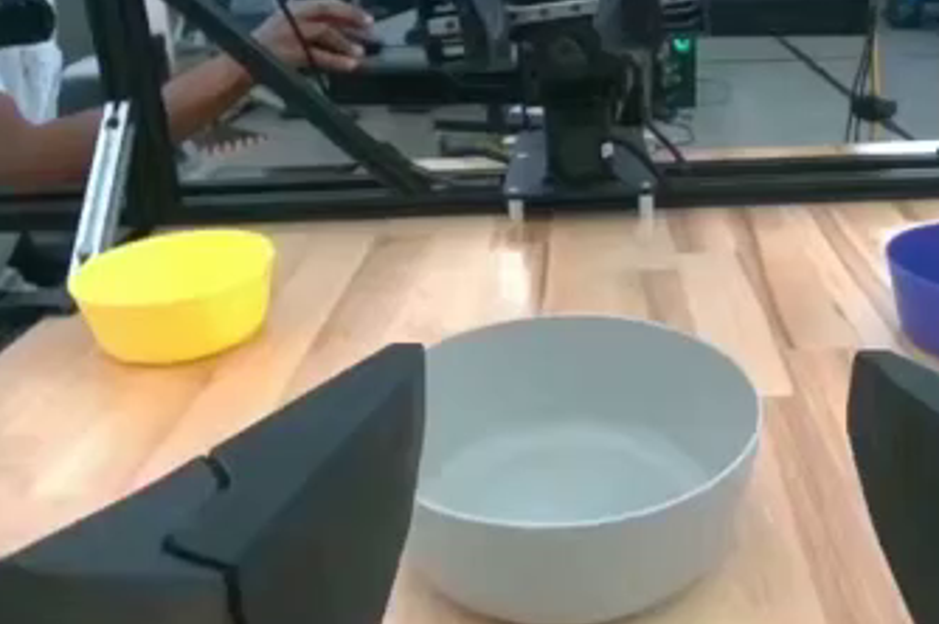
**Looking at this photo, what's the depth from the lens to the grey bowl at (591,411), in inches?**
Estimated at 17.1 inches.

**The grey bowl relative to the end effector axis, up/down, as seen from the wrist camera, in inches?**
Around 7.1 inches down, I think.

